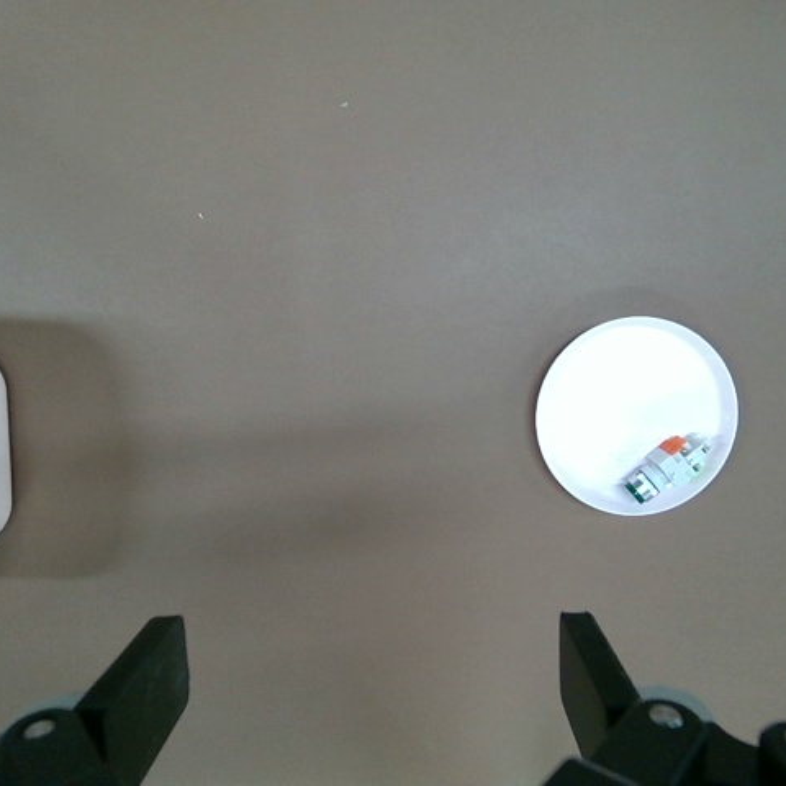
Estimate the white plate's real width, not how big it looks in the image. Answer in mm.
Around 186 millimeters, I'd say.
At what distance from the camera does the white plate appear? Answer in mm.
Somewhere near 592 millimeters.
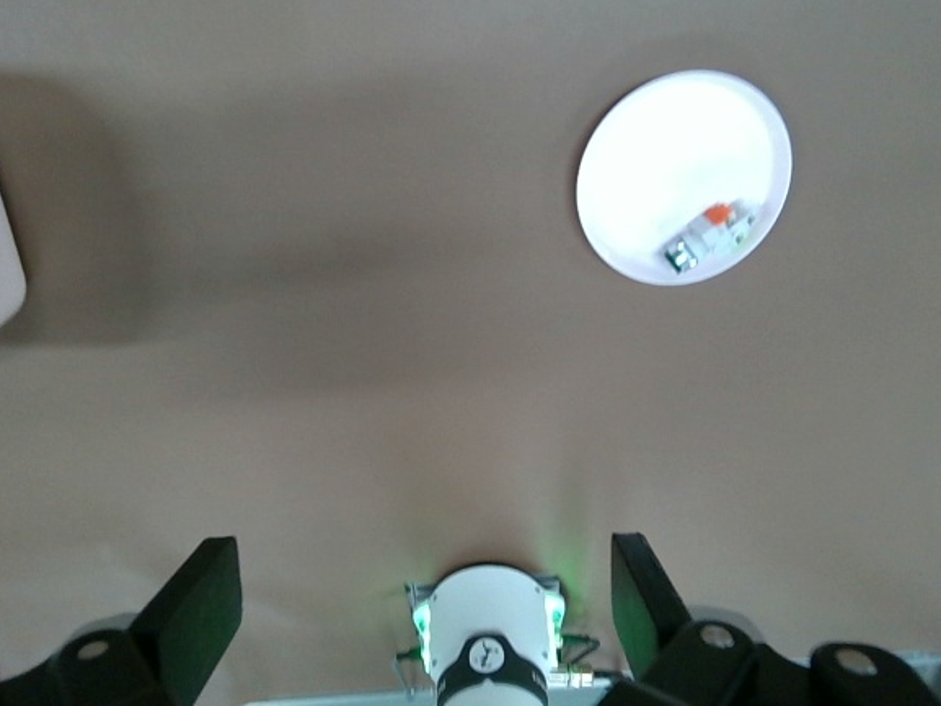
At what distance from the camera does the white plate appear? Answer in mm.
Somewhere near 541 millimeters.
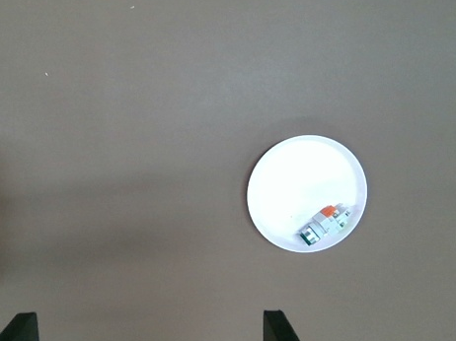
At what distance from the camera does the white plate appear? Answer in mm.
Somewhere near 600 millimeters.
